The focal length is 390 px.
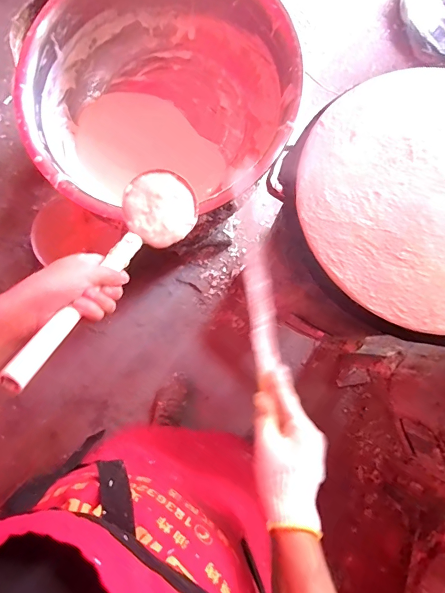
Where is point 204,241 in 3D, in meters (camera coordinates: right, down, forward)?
(-0.058, -0.174, 1.232)

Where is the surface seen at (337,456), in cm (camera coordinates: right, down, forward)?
(36.1, 50.3, 129.9)

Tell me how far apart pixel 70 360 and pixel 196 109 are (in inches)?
32.40

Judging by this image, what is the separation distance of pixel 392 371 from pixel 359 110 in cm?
66.4

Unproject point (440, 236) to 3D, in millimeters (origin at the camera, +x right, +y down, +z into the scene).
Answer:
(286, -80, 535)

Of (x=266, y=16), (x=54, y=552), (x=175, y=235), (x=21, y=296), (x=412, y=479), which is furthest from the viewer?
(x=412, y=479)

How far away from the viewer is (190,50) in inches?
33.58

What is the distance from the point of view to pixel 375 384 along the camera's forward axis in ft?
4.268

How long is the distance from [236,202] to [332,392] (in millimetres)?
770

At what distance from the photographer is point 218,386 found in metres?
1.304

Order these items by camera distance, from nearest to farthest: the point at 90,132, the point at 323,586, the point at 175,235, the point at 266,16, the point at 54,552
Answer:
the point at 54,552 < the point at 323,586 < the point at 175,235 < the point at 266,16 < the point at 90,132

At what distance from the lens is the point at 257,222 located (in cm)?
135.8

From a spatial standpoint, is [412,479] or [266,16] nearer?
[266,16]

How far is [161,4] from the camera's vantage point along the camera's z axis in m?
0.801

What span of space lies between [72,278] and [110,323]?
924 mm

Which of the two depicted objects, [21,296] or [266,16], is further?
[266,16]

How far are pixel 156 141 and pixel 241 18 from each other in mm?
289

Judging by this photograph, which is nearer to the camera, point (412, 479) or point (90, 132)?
point (90, 132)

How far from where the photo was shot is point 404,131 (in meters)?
0.556

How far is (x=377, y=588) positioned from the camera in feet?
3.794

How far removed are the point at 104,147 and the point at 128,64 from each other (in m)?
0.204

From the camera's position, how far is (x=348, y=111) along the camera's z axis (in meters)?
0.563

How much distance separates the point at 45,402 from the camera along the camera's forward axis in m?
1.203
